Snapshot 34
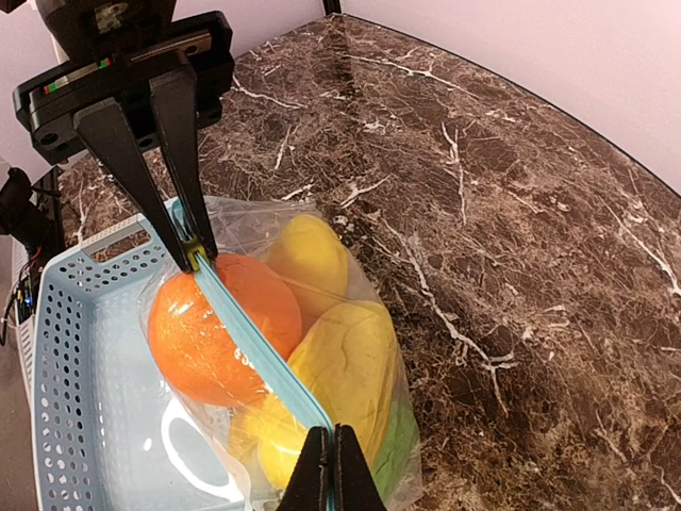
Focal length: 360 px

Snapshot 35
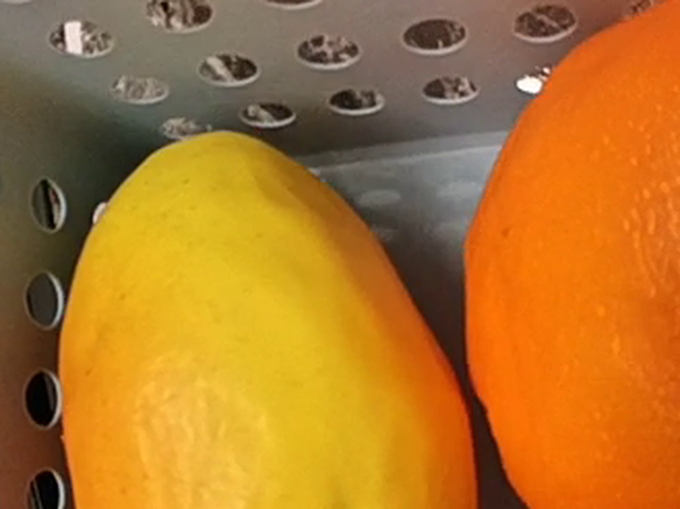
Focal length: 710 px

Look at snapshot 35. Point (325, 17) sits 0.085 m from the camera.
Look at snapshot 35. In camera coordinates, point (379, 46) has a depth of 0.091 m.
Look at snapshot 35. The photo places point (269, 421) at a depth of 0.064 m.
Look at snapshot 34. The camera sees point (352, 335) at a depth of 0.151 m.
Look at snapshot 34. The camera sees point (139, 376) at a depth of 0.330 m.
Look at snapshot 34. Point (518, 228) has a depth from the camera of 0.352 m.
